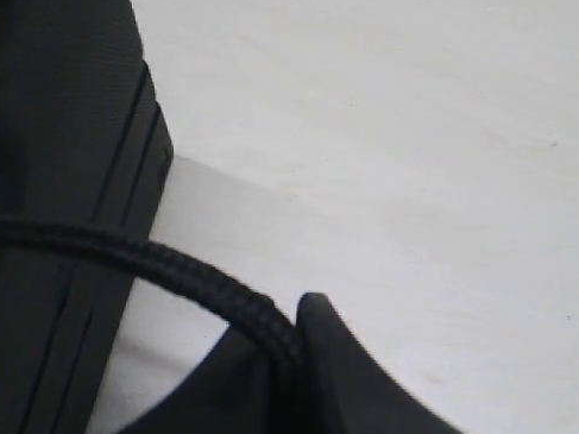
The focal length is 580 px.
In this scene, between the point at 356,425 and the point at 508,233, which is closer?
the point at 356,425

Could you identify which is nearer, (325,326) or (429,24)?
(325,326)

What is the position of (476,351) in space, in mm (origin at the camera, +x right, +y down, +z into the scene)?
(104, 75, 336)

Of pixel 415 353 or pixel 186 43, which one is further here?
pixel 186 43

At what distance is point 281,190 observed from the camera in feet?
1.163

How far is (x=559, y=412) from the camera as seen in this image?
13.03 inches

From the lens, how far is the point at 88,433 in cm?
30.5

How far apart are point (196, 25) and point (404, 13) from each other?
0.141 meters

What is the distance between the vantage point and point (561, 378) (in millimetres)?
337

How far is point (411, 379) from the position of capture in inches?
12.92

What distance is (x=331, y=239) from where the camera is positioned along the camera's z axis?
13.69 inches

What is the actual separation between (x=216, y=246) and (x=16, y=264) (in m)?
0.177

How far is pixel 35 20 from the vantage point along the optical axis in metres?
0.142

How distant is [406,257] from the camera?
0.349 meters

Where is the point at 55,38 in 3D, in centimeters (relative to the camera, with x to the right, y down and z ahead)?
(-6.3, -4.8, 15.5)

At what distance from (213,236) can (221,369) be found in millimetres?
260

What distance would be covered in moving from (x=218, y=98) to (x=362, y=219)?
11.9cm

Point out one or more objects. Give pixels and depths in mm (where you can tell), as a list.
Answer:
- braided cord (127,253)
- case (21,175): 157 mm
